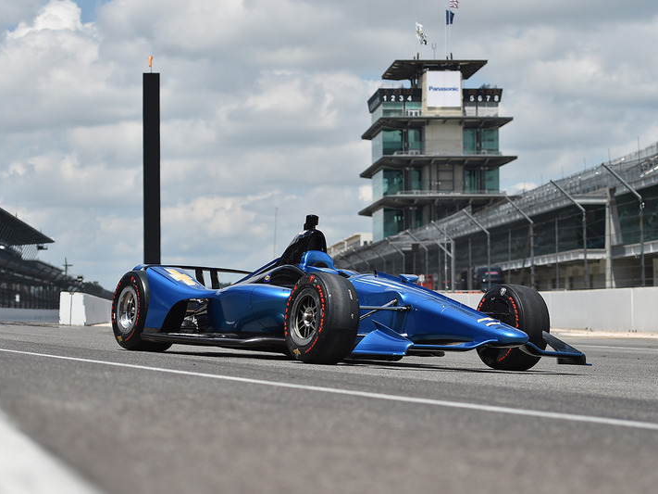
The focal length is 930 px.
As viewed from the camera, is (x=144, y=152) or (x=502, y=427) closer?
(x=502, y=427)

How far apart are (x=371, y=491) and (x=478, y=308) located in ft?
22.8

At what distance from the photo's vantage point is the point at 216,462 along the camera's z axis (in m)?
2.89

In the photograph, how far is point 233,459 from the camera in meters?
2.96

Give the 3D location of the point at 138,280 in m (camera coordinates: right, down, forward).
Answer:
(-2.15, 0.38, 10.43)

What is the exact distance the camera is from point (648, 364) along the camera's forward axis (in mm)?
10507

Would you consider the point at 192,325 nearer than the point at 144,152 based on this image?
Yes

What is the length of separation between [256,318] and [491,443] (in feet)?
19.3

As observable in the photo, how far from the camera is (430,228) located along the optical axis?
164ft

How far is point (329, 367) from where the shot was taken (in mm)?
7750

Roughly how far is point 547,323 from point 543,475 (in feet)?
19.7

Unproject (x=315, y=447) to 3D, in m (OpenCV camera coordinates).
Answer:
(-0.05, 0.70, 3.25)

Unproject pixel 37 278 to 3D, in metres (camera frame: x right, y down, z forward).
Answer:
(-17.99, 1.94, 57.13)

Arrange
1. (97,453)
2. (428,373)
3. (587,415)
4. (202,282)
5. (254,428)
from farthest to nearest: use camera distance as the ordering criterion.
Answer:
(202,282) → (428,373) → (587,415) → (254,428) → (97,453)

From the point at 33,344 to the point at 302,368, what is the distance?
12.6 ft

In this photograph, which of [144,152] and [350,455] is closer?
[350,455]

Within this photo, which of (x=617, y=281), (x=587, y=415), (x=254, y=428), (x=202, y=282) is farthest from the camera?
(x=617, y=281)

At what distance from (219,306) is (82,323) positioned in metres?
20.6

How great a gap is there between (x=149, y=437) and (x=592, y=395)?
134 inches

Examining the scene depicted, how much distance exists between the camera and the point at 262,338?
8783 mm

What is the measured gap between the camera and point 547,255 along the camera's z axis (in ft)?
134

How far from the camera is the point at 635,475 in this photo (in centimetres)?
302

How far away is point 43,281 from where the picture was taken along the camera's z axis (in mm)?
58814
